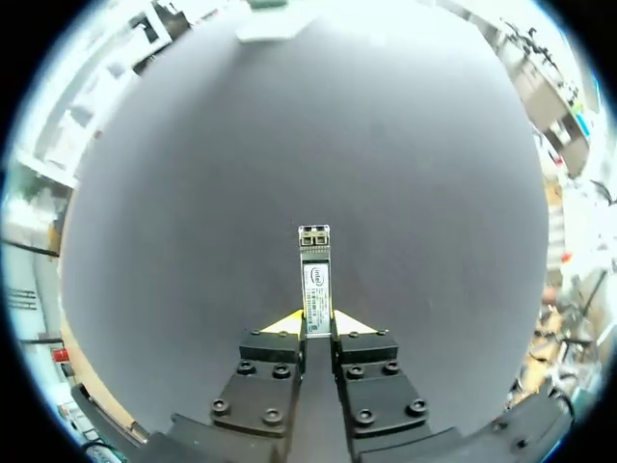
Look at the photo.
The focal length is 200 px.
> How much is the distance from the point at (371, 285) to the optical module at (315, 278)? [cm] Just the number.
4.0
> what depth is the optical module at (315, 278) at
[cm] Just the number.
9.5
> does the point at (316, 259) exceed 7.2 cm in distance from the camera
Yep
